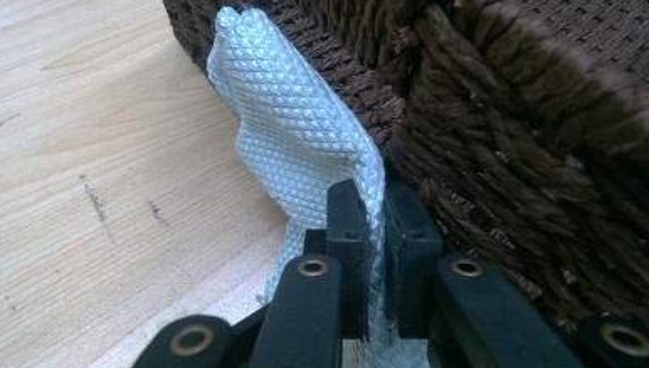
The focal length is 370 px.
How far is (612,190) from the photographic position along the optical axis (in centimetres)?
7.4

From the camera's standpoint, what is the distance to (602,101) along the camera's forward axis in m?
0.066

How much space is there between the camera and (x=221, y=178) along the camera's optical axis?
180mm

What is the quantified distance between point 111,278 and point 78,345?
0.027 metres

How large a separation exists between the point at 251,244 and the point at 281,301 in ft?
0.347

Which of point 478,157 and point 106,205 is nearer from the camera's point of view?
point 478,157

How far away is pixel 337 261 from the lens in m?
0.073

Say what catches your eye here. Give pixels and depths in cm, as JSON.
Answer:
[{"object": "white cloth", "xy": [300, 131], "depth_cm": 10.6}]

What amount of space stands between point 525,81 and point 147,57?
21.1 cm

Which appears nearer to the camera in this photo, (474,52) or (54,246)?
(474,52)

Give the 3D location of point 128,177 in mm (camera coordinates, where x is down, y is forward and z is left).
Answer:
(-3, 178, 95)

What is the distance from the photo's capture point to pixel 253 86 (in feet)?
0.357

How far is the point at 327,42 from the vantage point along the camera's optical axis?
105 mm

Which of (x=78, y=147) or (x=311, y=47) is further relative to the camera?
(x=78, y=147)

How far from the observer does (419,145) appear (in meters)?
0.111

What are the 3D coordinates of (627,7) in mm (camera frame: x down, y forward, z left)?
(-121, 246, -207)

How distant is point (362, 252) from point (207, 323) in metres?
0.033

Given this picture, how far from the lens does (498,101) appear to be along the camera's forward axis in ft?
0.271
